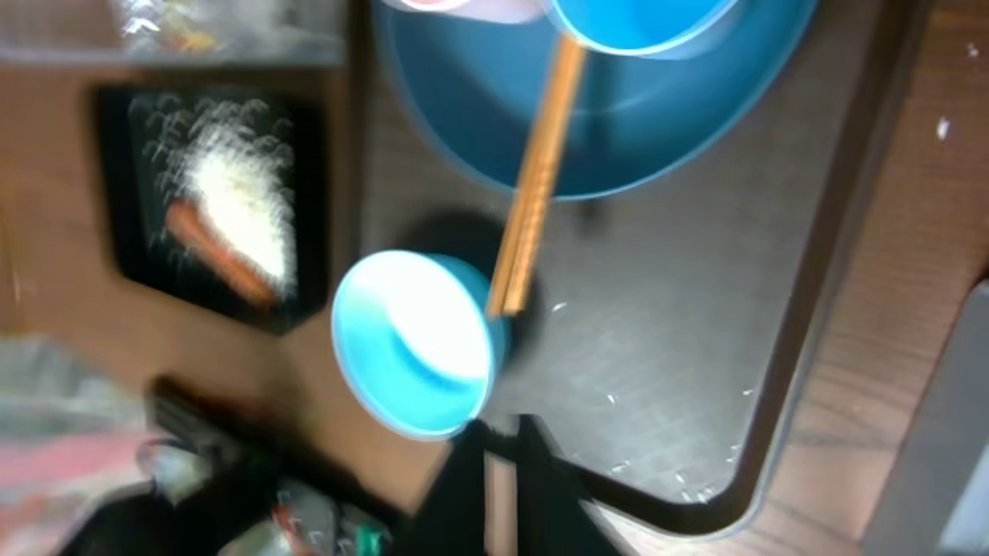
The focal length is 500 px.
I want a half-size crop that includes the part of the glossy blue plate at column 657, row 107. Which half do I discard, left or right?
left
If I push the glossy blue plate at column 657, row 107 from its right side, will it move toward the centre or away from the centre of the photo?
toward the centre
